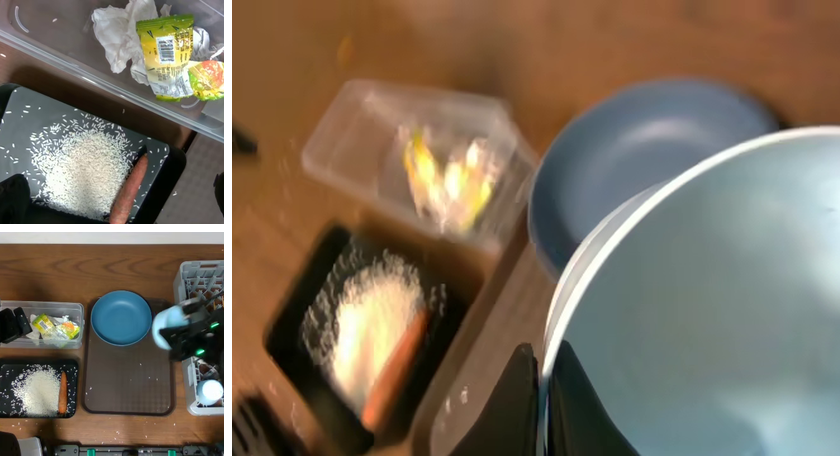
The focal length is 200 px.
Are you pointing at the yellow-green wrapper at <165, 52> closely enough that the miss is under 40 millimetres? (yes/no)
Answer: no
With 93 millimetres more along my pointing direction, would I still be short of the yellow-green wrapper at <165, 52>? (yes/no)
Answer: yes
